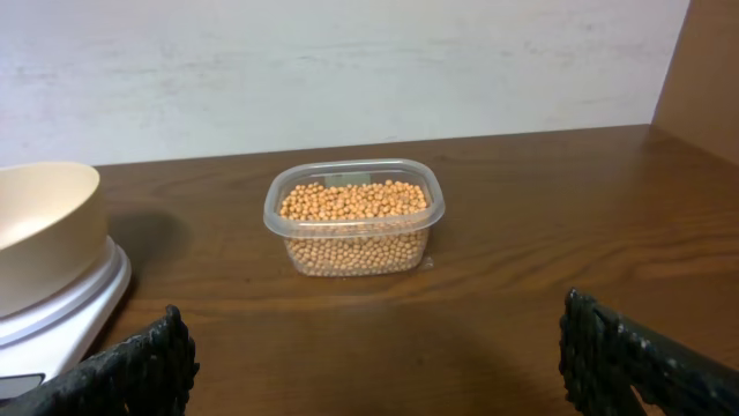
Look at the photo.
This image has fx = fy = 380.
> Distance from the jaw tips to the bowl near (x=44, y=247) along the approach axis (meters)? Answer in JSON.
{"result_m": 0.151}
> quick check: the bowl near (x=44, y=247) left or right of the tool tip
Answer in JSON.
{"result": "left"}
